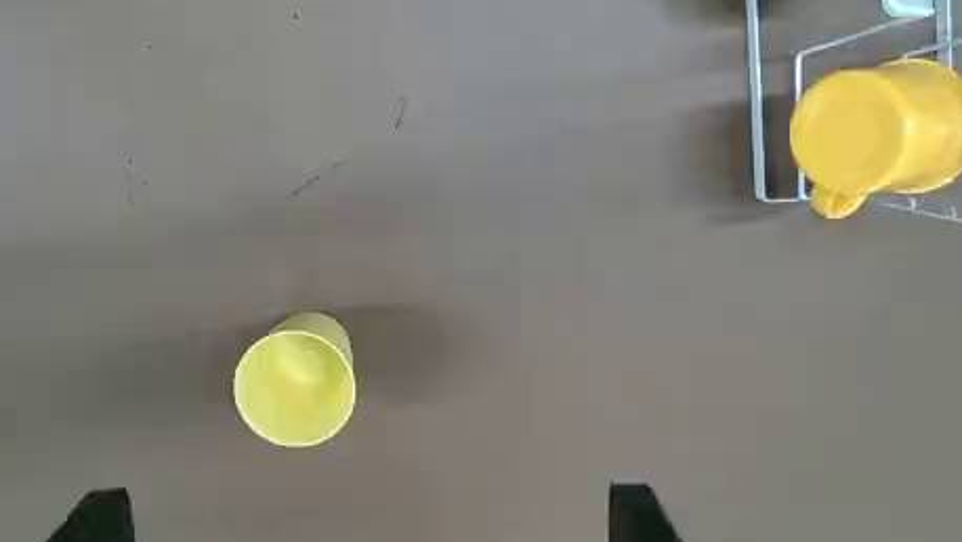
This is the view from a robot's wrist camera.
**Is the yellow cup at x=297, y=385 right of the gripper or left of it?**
Left

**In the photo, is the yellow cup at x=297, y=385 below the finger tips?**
No

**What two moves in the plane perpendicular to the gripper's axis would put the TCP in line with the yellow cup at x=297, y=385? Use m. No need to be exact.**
0.08 m to the left, 0.12 m down

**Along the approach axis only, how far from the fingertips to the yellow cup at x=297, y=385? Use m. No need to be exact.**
0.40 m

